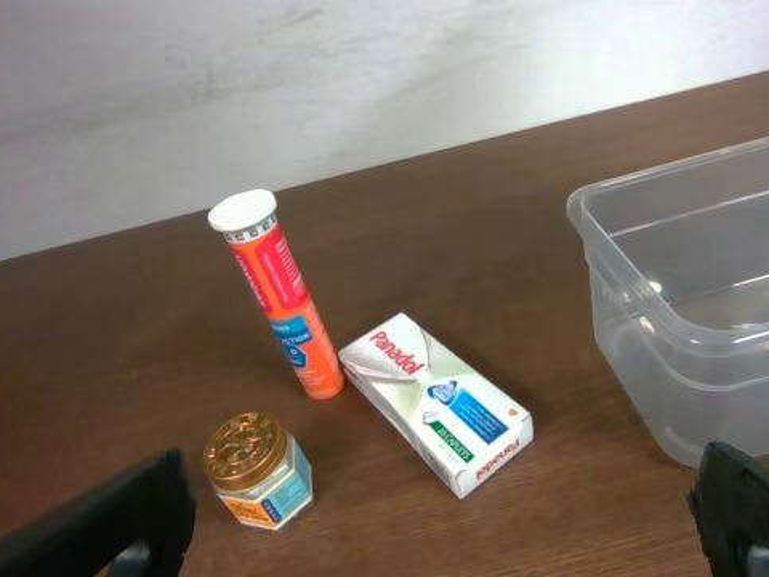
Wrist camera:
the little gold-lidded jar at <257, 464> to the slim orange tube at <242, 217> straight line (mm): 118
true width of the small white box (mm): 51
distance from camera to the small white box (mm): 267
